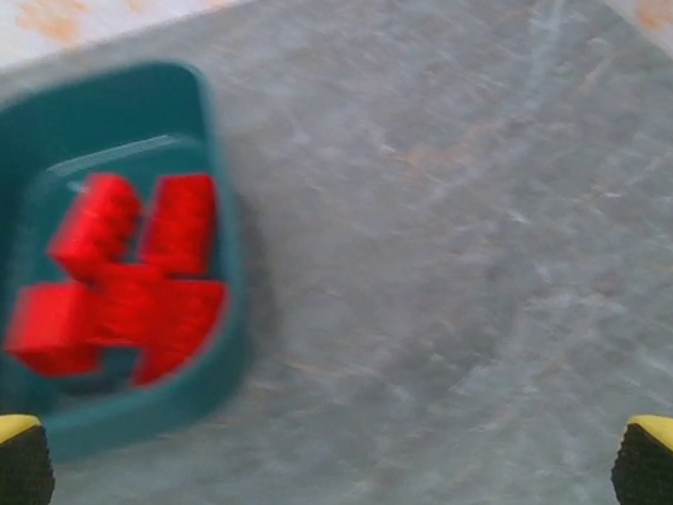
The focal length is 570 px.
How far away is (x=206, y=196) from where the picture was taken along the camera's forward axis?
1.144 ft

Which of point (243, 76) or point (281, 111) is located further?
point (243, 76)

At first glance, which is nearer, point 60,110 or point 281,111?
point 60,110

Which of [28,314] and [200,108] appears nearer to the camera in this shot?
[28,314]

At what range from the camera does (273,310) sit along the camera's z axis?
324mm

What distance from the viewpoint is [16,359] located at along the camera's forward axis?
1.049 feet

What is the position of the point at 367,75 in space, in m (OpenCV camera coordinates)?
(0.024, -0.138, 0.438)

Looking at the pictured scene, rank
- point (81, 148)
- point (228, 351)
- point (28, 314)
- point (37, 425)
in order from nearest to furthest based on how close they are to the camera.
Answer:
point (37, 425)
point (228, 351)
point (28, 314)
point (81, 148)

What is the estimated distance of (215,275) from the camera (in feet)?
1.095

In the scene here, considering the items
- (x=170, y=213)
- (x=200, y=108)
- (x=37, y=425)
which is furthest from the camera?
(x=200, y=108)

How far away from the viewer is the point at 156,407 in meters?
0.245

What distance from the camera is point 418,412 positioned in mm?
280

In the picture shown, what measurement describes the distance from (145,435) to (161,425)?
0.052ft

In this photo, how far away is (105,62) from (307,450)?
39.5cm

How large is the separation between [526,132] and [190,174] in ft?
0.732

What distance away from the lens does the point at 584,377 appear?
0.279 metres

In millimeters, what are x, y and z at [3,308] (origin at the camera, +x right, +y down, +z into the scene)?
(-199, 33, 338)

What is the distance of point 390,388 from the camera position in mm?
288

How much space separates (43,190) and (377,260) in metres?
0.244

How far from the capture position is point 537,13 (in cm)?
45.8

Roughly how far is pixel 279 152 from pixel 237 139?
3.7cm

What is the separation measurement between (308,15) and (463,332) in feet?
1.094

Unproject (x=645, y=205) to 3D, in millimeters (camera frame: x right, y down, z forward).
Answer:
(181, -28, 333)
